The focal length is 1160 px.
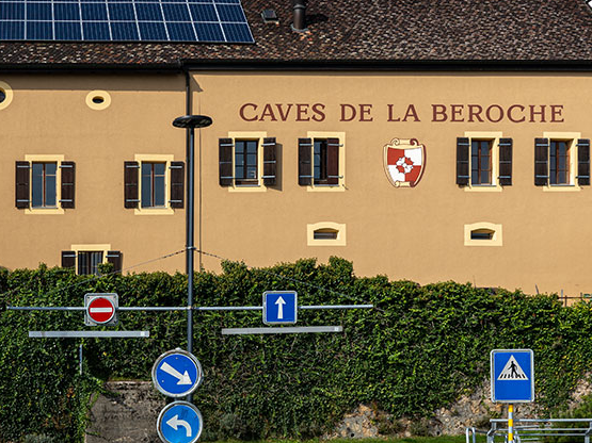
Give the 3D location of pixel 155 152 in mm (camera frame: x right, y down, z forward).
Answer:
(-4708, -2303, 38790)

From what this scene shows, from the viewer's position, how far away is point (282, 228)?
128 feet

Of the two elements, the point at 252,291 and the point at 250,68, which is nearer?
the point at 252,291

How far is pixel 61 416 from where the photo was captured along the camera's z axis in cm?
2992

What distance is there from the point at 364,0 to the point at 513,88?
654 cm

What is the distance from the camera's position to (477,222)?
39705mm

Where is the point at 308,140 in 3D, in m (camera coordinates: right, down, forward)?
(0.42, -2.73, 39.12)

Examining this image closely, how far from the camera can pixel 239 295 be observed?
102 feet

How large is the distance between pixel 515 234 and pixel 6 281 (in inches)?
704

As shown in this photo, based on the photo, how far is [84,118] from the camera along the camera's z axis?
126 ft

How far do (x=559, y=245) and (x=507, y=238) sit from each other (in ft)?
5.98

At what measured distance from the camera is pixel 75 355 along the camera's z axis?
30196 mm

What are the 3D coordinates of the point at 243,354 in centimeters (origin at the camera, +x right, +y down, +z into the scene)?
(-140, 357, 3118)

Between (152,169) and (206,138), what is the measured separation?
2104mm

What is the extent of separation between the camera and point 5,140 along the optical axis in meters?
38.2

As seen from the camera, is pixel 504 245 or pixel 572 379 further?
pixel 504 245

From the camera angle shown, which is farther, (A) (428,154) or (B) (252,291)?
(A) (428,154)

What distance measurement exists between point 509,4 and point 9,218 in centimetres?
1949

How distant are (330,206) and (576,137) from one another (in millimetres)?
8743

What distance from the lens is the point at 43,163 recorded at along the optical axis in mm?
38351

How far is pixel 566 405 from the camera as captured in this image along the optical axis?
32.2 meters
